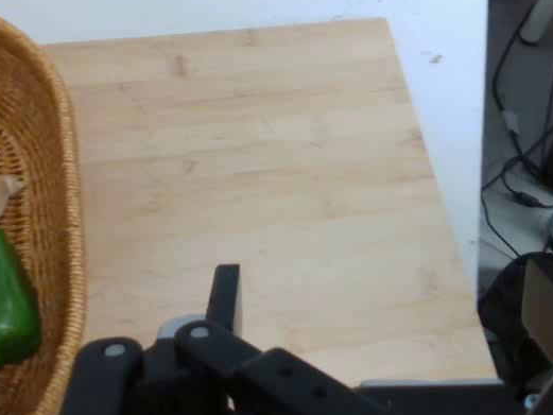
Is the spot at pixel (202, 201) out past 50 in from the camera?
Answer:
No
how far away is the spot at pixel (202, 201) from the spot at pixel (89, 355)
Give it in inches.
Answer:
In the real scene, the spot at pixel (89, 355) and the spot at pixel (202, 201) are separated by 14.2 in, point to point.
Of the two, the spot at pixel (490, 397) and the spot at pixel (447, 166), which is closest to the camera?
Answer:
Of the spot at pixel (490, 397) and the spot at pixel (447, 166), the shallower in depth is the spot at pixel (490, 397).
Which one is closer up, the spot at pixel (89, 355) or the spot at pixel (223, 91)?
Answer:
In this photo, of the spot at pixel (89, 355) and the spot at pixel (223, 91), the one closer to the camera is the spot at pixel (89, 355).
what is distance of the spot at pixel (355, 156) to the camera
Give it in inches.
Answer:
The distance from the camera to the spot at pixel (355, 156) comes out to 20.3 in.
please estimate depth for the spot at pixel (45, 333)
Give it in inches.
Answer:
The distance from the camera to the spot at pixel (45, 333) is 16.6 in.
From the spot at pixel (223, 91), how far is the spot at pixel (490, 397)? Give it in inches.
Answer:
Measured point to point, the spot at pixel (223, 91) and the spot at pixel (490, 397) are 17.5 in apart.
